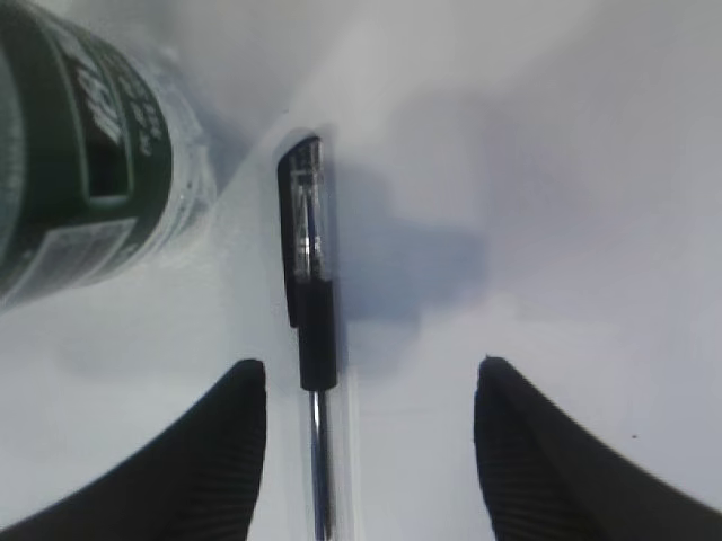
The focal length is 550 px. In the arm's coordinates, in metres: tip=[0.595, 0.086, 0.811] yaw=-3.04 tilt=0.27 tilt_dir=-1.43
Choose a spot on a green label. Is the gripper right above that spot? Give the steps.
Green label: pixel (79, 169)
Spot straight below the gripper: (371, 347)
Offset right in the picture: about -0.043 m
Offset up in the picture: about 0.047 m
Picture right, in the arm's axes = (cos(yaw), sin(yaw)) = (cos(-3.04), sin(-3.04)) = (-0.995, -0.101)
Picture up, in the arm's axes = (-sin(yaw), cos(yaw)) = (0.101, -0.995)
Move = offset right * picture right + offset up * picture up = -0.043 * (-0.995, -0.101) + 0.047 * (0.101, -0.995) = (0.048, -0.042) m
New position = tip + move = (0.595, 0.086) + (0.048, -0.042) = (0.643, 0.044) m
Length of the move = sqrt(0.048^2 + (-0.042)^2) = 0.064 m
Lined up (within 0.02 m)? 0.064 >= 0.02, so no
